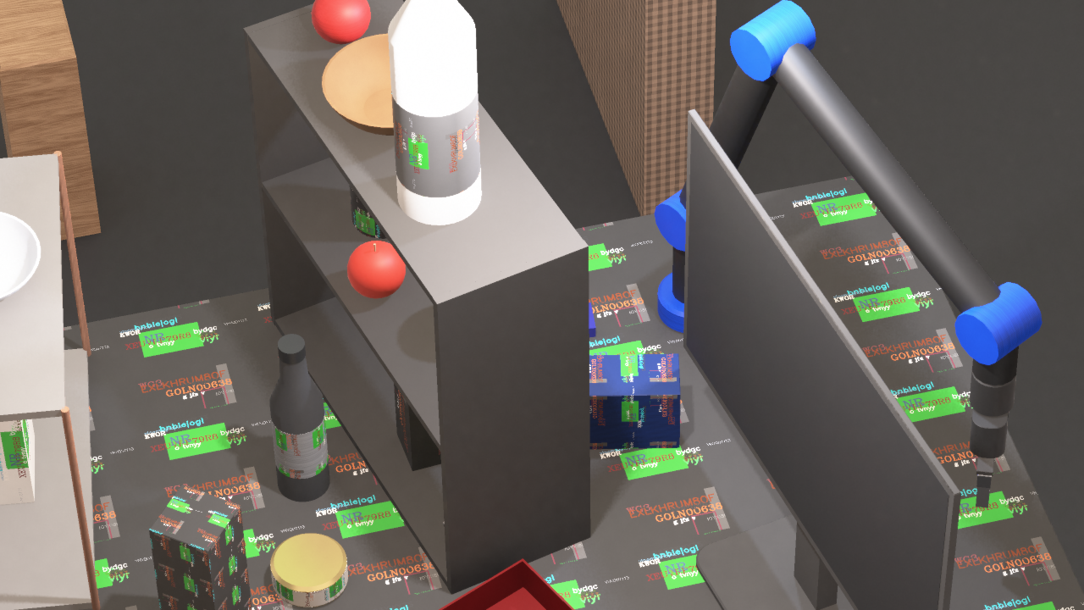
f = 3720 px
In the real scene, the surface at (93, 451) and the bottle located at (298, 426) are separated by 29cm, point to point.
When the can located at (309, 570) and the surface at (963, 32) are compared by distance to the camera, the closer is the can located at (309, 570).
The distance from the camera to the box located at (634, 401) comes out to 422cm.
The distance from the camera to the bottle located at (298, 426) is 414cm.
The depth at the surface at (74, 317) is 554cm.
